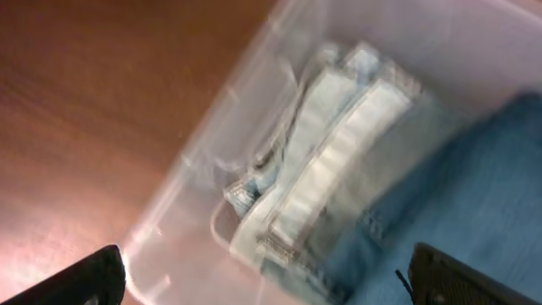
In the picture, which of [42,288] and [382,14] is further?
[382,14]

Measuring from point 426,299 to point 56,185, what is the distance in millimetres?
381

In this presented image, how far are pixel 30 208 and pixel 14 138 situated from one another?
0.09 metres

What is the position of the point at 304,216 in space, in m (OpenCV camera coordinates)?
(0.029, 0.056, 0.255)

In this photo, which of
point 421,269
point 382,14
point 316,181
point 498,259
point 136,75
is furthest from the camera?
point 136,75

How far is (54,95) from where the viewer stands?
341 mm

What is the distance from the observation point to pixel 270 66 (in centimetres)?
20.2

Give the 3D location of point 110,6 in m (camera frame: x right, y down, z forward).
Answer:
(-0.190, -0.172, 0.345)

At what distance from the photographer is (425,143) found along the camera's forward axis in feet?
0.82

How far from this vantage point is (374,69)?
25.6 centimetres

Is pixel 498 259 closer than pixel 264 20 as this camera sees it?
Yes

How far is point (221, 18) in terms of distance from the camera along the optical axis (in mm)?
332

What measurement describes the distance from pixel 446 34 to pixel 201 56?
9.72 inches

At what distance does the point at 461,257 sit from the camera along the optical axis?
0.638 ft

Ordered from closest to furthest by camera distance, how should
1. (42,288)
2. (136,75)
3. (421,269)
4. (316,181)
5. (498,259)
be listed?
(42,288), (421,269), (498,259), (316,181), (136,75)

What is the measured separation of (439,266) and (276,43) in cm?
16.1

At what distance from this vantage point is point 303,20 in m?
0.21

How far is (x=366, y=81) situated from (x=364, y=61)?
0.060 ft

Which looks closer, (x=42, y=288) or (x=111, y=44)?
(x=42, y=288)

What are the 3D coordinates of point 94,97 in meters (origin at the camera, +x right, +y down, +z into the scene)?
(-0.203, -0.063, 0.337)

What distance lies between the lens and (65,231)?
1.070ft

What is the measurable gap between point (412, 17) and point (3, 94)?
0.46 meters

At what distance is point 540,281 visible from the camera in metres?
0.18
